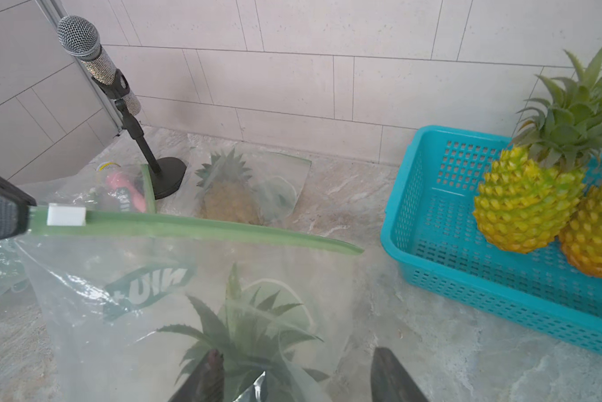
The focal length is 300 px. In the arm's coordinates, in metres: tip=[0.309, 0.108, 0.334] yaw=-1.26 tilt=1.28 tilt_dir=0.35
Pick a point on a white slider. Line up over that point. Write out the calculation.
White slider: pixel (66, 215)
Where the gripper would land: below the image
Error right in the image ≈ -0.113 m
Error up in the image ≈ 0.064 m
Image right, in the arm's axes = (cos(yaw), sin(yaw)) = (cos(-1.26), sin(-1.26)) = (0.306, -0.952)
Image up, in the arm's axes = (-sin(yaw), cos(yaw)) = (0.952, 0.306)
Move = error right × image right + error up × image up = -0.113 × (0.306, -0.952) + 0.064 × (0.952, 0.306) = (0.026, 0.127) m
Goal = tip + move = (0.309, 0.108) + (0.026, 0.127) = (0.335, 0.235) m
Distance to move = √(0.026² + 0.127²) = 0.130 m
Lined up to begin with (within 0.02 m)? 0.130 ≥ 0.02, so no
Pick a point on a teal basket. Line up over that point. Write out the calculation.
Teal basket: pixel (414, 193)
Where the gripper would land: below the image
Error right in the image ≈ 0.156 m
Error up in the image ≈ 0.311 m
Image right, in the arm's axes = (cos(yaw), sin(yaw)) = (cos(-1.26), sin(-1.26)) = (0.306, -0.952)
Image up, in the arm's axes = (-sin(yaw), cos(yaw)) = (0.952, 0.306)
Move = error right × image right + error up × image up = 0.156 × (0.306, -0.952) + 0.311 × (0.952, 0.306) = (0.344, -0.053) m
Goal = tip + move = (0.309, 0.108) + (0.344, -0.053) = (0.653, 0.055) m
Distance to move = √(0.344² + (-0.053)²) = 0.348 m
Lined up to begin with (within 0.02 m)? 0.348 ≥ 0.02, so no
